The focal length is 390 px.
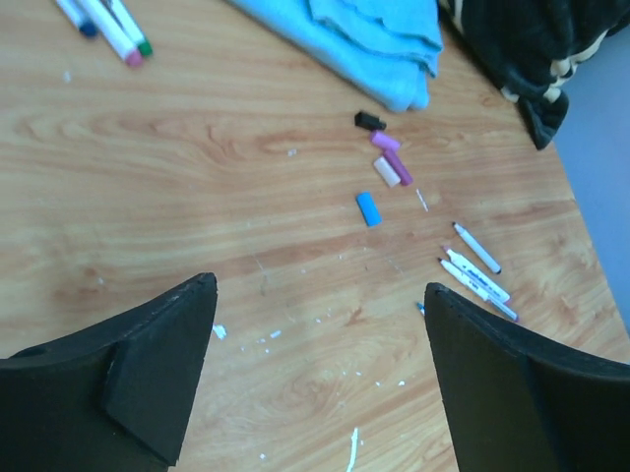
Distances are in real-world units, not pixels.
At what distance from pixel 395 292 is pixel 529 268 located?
24.2 cm

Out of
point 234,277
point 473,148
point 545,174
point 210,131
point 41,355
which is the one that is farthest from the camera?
point 545,174

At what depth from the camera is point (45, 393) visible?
58mm

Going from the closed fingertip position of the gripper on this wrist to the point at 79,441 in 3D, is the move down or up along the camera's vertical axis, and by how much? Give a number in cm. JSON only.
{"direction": "down", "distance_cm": 1.8}

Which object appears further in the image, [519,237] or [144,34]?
[519,237]

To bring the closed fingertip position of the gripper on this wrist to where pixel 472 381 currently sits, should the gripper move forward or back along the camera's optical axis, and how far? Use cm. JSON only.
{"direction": "back", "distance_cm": 4.9}

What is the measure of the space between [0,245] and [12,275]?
1.8 cm

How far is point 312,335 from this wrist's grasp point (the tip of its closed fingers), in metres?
0.154

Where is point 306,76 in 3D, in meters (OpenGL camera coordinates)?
(-0.014, 0.155, -0.364)

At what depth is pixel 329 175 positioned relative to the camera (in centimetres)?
34.6

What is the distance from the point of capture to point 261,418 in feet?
0.839

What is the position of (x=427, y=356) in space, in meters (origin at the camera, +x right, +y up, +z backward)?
(0.098, -0.108, -0.352)

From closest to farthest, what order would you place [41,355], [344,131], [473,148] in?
[41,355], [344,131], [473,148]

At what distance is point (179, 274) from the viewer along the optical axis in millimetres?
252

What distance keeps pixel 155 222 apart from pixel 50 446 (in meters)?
0.204

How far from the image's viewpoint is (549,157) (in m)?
0.615

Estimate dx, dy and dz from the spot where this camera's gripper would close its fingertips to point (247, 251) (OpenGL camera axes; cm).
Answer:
(-5.3, 1.0, -13.3)

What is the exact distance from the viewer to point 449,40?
1.750 ft

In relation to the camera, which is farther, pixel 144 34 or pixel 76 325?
pixel 144 34

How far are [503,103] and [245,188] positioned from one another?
464 mm

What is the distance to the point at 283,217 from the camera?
12.12 inches

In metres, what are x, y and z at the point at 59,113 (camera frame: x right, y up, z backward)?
(-0.164, 0.079, -0.238)

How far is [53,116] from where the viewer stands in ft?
0.772

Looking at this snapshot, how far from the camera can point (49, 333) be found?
0.206m

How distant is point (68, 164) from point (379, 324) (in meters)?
0.257

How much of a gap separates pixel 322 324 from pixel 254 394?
0.243ft

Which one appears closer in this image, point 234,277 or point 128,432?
point 128,432
